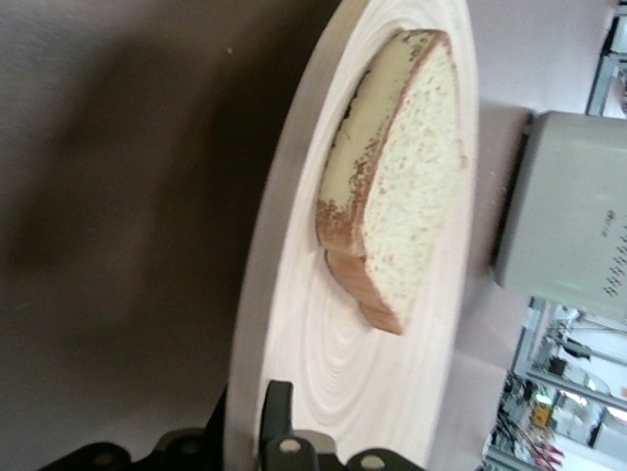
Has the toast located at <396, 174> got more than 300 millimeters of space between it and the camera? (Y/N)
N
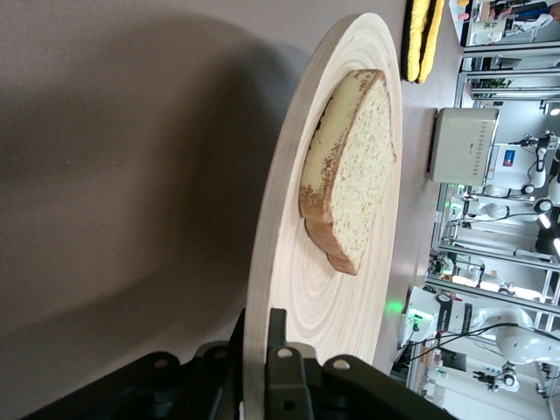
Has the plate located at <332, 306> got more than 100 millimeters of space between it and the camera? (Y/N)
Y
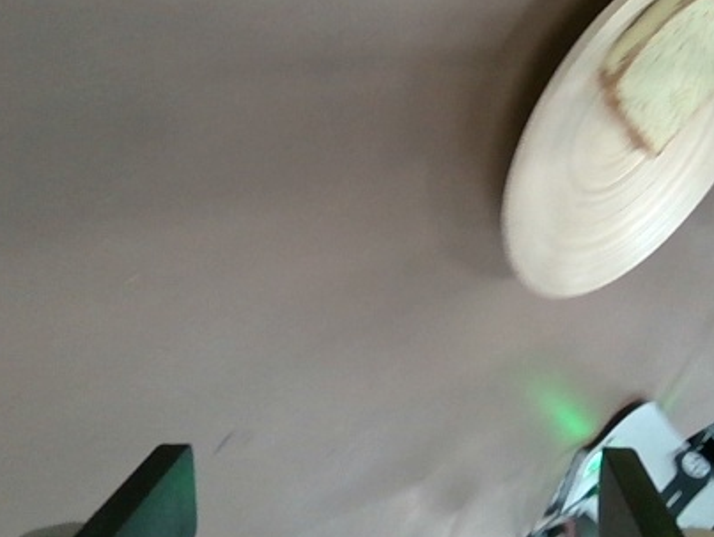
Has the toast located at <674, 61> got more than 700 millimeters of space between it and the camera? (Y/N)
N
